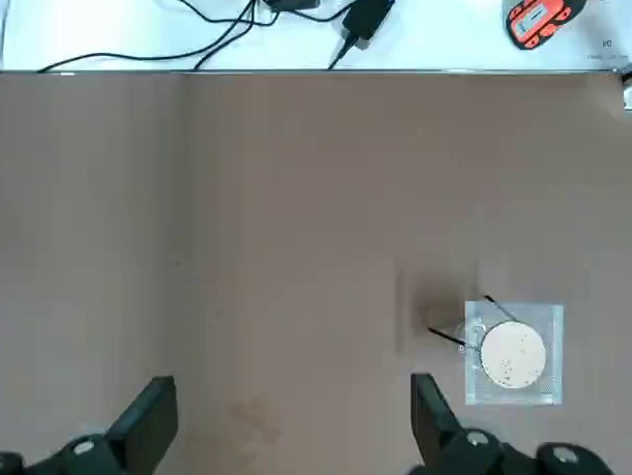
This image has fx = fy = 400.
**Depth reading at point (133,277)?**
24.2 inches

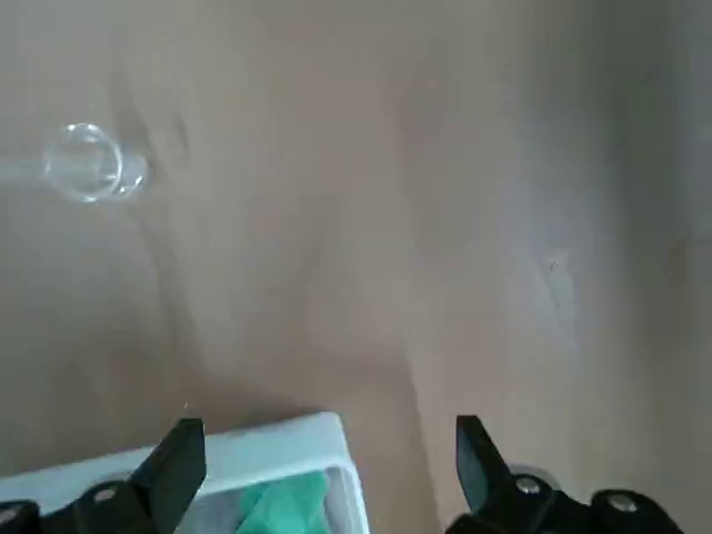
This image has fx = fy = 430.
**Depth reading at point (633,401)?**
16.0 inches

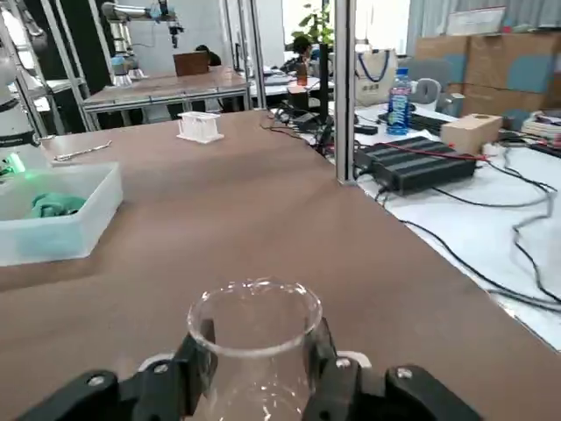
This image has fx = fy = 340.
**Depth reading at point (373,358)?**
16.8 inches

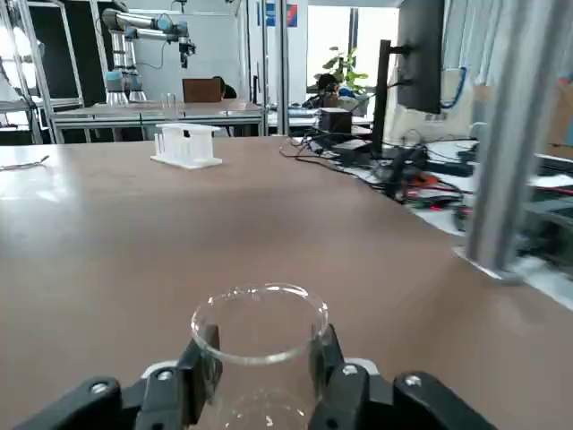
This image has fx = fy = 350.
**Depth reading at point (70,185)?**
28.9 inches

